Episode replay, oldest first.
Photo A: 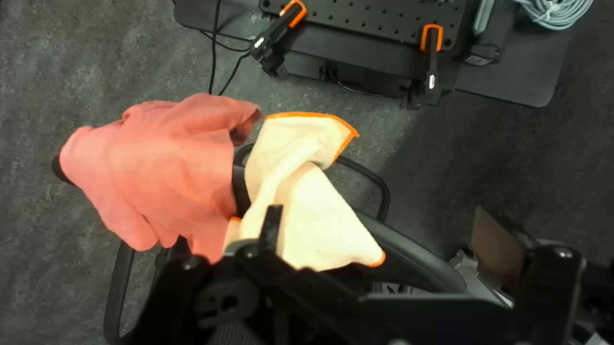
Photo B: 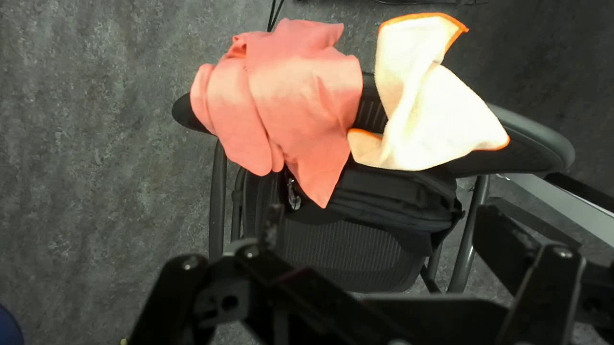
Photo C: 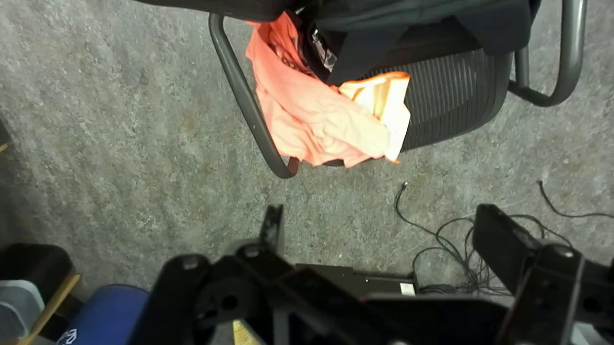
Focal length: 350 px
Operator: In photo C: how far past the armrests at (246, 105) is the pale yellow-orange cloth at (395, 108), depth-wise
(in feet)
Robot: 0.6 feet.
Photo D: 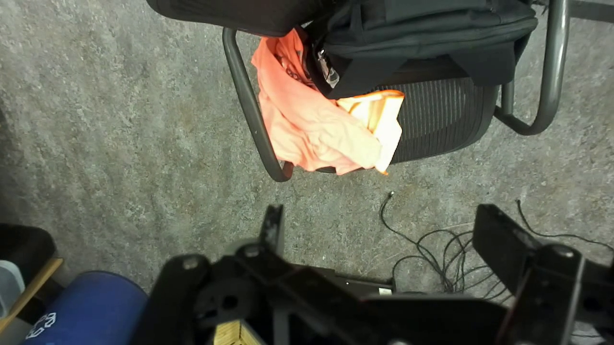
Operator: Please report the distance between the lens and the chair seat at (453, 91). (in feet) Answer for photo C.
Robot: 2.8 feet.
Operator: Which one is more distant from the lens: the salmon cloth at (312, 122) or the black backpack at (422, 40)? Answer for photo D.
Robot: The salmon cloth.
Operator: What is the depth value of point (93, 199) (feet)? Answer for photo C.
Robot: 5.6 feet.
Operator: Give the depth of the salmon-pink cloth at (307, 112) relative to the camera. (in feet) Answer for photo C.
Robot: 2.6 feet.
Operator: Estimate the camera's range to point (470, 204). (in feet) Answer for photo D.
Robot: 5.3 feet.
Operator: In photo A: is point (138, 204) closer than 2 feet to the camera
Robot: Yes.
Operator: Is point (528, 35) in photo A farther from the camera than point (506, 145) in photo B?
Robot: Yes.
